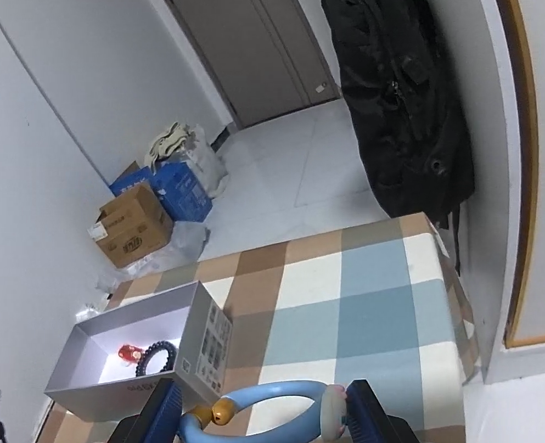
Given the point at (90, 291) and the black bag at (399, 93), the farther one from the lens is the point at (90, 291).
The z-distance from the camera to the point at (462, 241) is 63.9 cm.
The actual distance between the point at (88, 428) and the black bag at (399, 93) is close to 52.4 cm.
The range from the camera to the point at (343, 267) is 31.4 cm.
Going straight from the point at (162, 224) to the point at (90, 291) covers 39.3 cm.
